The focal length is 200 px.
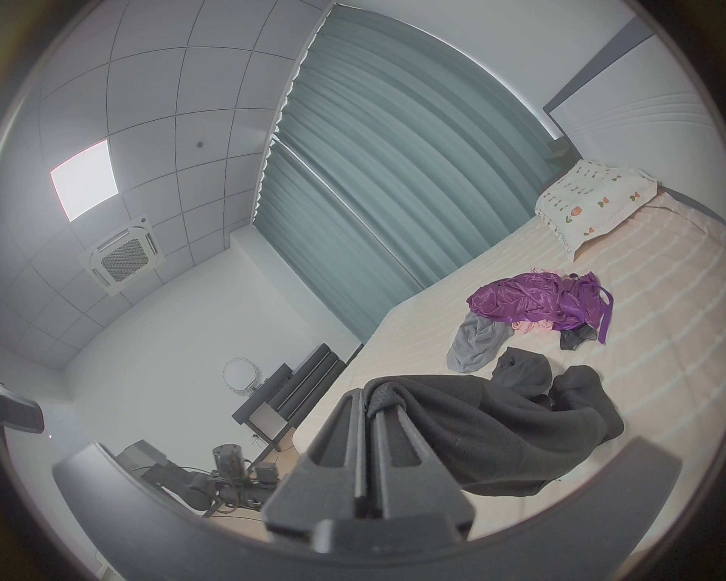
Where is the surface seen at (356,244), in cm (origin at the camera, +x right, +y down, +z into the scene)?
(-6.9, -52.1, 216.5)

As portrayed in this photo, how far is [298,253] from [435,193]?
2097 mm

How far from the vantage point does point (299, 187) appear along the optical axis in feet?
6.987

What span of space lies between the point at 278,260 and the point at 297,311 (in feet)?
3.011

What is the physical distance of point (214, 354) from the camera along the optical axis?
2.333m

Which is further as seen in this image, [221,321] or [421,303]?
[221,321]

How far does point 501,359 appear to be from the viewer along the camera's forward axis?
0.424 meters

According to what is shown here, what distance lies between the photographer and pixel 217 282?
2.743m

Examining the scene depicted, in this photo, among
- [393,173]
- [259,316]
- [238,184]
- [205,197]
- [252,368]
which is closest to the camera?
[393,173]

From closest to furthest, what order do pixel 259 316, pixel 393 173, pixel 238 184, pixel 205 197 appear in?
pixel 393 173, pixel 205 197, pixel 238 184, pixel 259 316

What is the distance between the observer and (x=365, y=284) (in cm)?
242.5

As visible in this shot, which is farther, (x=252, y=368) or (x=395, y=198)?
(x=252, y=368)

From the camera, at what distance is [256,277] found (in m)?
2.986

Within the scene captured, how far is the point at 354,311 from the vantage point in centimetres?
286.5

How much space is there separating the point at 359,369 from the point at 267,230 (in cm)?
275.8

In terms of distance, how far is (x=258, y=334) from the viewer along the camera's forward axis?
9.033 ft

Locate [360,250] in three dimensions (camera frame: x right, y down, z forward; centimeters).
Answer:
(-2.7, -45.8, 217.8)

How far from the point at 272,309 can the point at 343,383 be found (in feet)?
7.304

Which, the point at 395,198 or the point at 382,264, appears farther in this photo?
the point at 382,264

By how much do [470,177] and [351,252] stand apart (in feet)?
4.792

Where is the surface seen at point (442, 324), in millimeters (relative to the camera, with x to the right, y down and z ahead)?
(393, 166, 918)

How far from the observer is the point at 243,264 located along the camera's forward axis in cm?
304.9

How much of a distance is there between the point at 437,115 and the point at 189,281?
12.422ft
